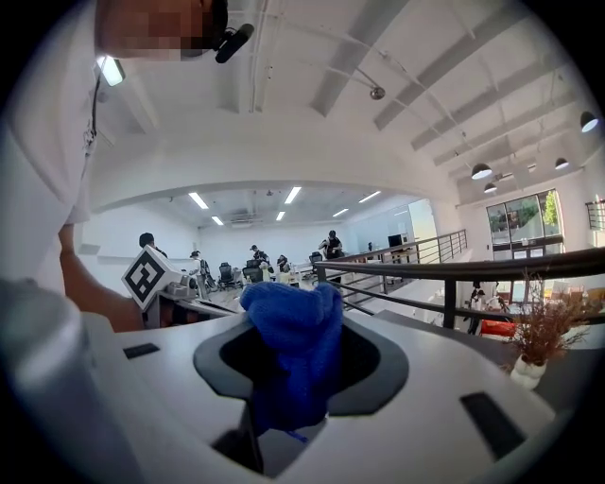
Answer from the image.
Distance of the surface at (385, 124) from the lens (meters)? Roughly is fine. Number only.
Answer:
2.33
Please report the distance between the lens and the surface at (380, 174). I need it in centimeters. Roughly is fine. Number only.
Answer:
244
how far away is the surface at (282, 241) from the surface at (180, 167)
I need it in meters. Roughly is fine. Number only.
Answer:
4.38
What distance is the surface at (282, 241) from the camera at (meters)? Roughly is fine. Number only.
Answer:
5.58
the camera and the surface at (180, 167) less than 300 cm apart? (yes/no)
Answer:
Yes
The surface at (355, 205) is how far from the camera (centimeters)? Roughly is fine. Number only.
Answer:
549
